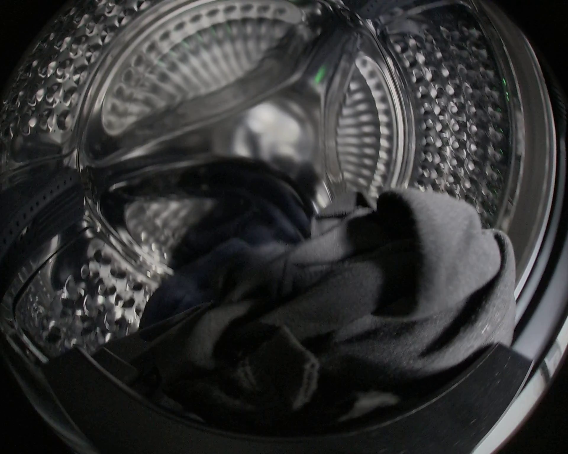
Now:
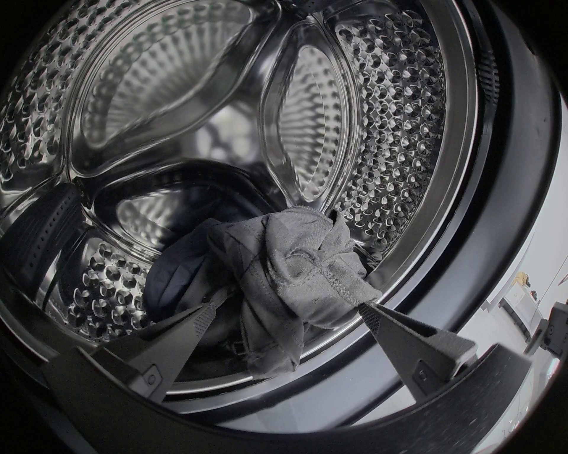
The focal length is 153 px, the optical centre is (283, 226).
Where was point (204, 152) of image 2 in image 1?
[240, 149]
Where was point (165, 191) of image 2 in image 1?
[186, 196]
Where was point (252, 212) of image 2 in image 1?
[290, 234]
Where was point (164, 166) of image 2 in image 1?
[190, 162]
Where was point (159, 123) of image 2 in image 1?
[189, 110]
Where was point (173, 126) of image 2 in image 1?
[206, 114]
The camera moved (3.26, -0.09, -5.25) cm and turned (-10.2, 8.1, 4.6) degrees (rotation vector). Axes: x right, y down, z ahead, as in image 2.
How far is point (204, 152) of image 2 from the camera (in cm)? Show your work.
Match in image 1: (240, 149)
Lens distortion: too large to triangulate
Estimated depth: about 17.5 cm
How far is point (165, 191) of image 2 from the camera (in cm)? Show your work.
Match in image 1: (186, 196)
Lens distortion: too large to triangulate
Estimated depth: about 18.3 cm
